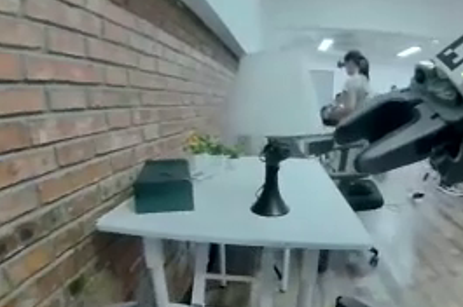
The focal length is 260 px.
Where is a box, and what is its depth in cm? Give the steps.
Pixel: (163, 189)
Edge pixels: (133, 186), (193, 186)
Span in pixels = 193 - 133 = 60 px
True span ≈ 14.2 cm
Distance from the camera = focal length · true span / span in pixels = 260 · 14.2 / 60 = 61.5 cm
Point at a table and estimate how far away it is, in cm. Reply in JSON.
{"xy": [233, 225], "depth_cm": 57.1}
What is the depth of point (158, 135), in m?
0.940
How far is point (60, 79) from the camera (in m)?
0.467
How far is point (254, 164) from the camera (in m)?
1.104
